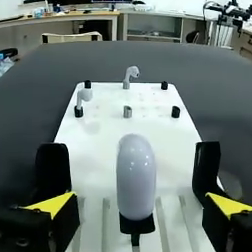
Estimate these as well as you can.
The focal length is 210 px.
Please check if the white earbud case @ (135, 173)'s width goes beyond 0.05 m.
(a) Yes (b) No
(b) No
